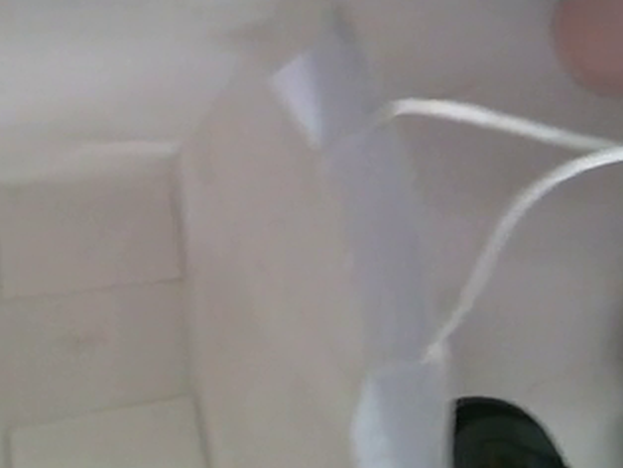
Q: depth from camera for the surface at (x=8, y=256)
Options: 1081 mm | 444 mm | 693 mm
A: 444 mm
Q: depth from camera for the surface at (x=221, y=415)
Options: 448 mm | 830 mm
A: 448 mm
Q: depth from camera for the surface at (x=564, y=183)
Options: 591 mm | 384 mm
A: 591 mm
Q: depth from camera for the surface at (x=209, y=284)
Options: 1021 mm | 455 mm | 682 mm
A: 455 mm
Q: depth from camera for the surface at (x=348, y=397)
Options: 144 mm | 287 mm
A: 287 mm
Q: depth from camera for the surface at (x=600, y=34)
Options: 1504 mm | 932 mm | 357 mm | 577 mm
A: 577 mm
